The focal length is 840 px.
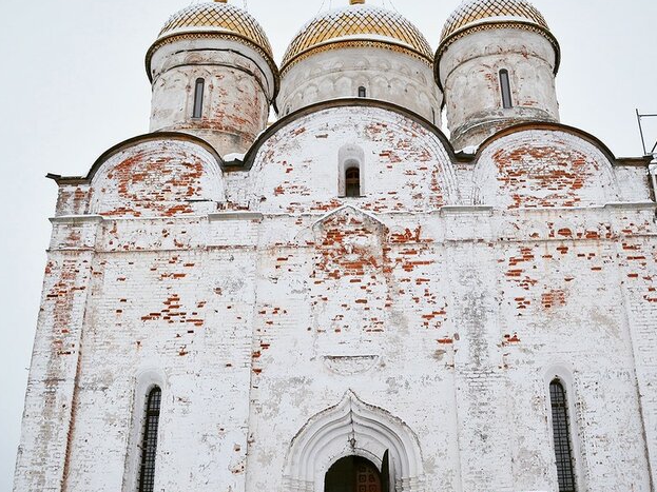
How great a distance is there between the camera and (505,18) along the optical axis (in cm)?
1644

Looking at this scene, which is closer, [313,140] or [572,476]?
[572,476]

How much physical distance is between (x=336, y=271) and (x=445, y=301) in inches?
63.9

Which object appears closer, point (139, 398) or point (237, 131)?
point (139, 398)

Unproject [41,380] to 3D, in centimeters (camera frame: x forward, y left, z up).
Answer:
(1164, 396, -186)

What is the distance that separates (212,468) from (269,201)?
162 inches

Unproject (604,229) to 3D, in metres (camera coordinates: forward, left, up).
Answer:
(12.21, -4.04, 0.25)

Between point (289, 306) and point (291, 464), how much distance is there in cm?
225

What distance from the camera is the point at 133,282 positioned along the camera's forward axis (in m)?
12.3

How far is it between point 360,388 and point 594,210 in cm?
440

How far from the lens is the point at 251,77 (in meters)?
16.7

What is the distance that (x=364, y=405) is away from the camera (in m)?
11.2

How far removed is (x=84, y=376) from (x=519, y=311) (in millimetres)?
6133

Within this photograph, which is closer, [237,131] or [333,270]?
[333,270]

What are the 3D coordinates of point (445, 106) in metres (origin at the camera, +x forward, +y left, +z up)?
(16.87, -2.35, 2.80)

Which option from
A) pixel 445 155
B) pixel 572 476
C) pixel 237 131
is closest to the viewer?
pixel 572 476

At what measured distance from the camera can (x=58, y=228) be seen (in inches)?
502

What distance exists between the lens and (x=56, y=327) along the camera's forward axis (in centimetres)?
1200

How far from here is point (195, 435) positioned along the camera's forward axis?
36.7 ft

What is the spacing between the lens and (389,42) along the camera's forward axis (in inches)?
681

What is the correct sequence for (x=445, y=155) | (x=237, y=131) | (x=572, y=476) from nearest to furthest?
(x=572, y=476) → (x=445, y=155) → (x=237, y=131)

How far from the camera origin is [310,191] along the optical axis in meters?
12.9

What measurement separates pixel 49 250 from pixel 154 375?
2.59m
